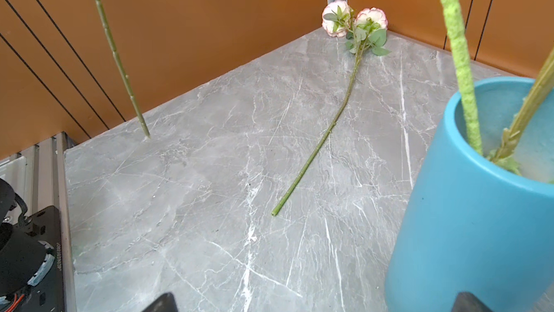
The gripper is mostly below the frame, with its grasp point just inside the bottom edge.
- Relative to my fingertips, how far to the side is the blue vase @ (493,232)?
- It's 0.078m right.
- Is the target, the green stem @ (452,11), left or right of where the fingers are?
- Right, no doubt.
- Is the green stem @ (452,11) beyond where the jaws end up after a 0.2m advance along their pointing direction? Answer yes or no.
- No
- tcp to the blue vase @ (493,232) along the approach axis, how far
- Estimated 0.028m.
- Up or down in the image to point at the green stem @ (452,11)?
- Up, as the camera sees it.
